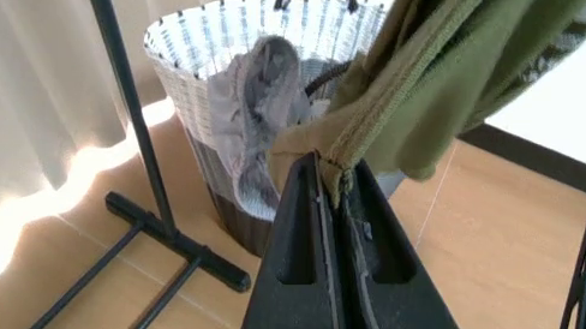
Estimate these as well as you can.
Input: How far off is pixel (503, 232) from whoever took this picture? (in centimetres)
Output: 94.7 cm
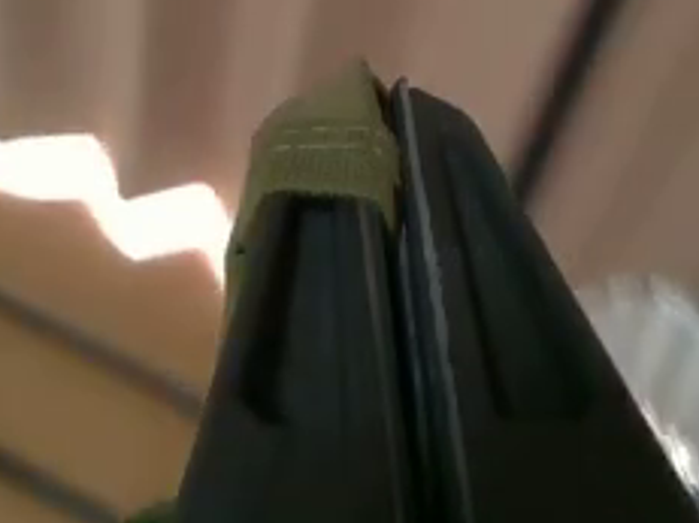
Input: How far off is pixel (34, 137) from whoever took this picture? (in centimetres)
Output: 113.0 cm
